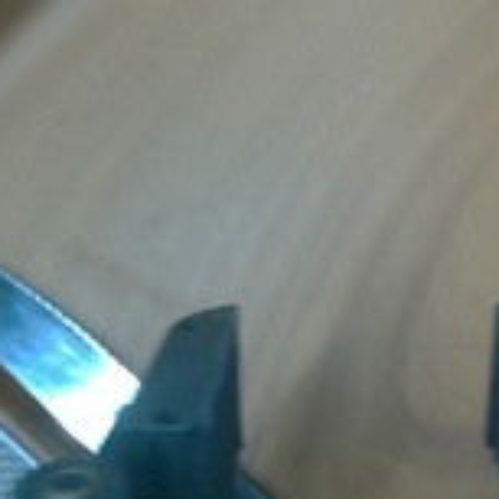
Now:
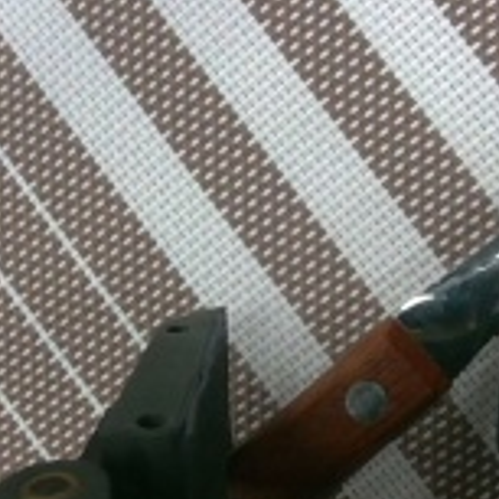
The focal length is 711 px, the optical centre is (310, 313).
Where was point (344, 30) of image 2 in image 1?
out of view
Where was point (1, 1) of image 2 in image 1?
out of view
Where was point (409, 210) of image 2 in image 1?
out of view
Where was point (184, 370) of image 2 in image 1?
on the gripper
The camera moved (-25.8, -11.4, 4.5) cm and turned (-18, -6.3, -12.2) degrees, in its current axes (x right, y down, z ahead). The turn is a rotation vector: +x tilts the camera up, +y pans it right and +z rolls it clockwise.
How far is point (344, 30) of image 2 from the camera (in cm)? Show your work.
In image 1: out of view, so can't triangulate
Estimated depth: about 11.5 cm
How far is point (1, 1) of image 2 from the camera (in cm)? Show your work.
In image 1: out of view, so can't triangulate
Estimated depth: about 12.1 cm
